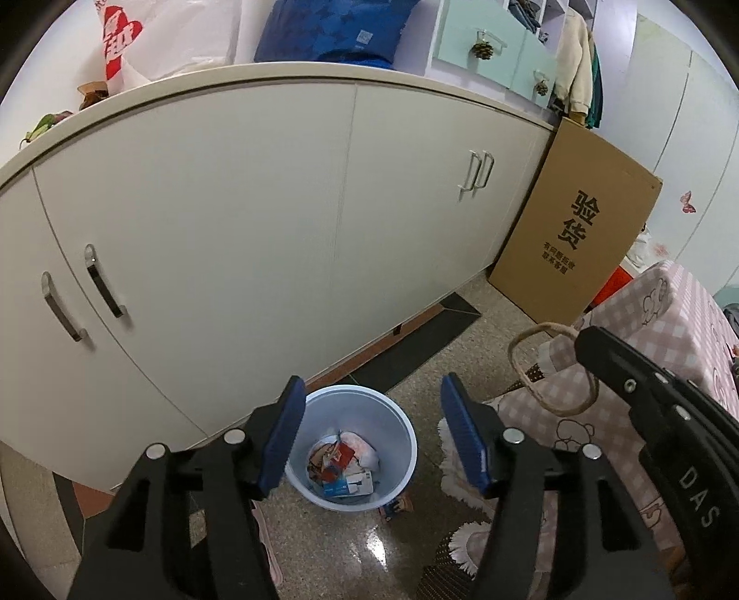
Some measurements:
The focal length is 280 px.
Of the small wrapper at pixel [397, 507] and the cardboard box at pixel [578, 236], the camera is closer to the small wrapper.
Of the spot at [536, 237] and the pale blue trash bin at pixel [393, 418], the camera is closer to the pale blue trash bin at pixel [393, 418].
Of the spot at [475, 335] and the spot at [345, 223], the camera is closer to the spot at [345, 223].
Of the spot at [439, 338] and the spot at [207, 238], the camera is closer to the spot at [207, 238].
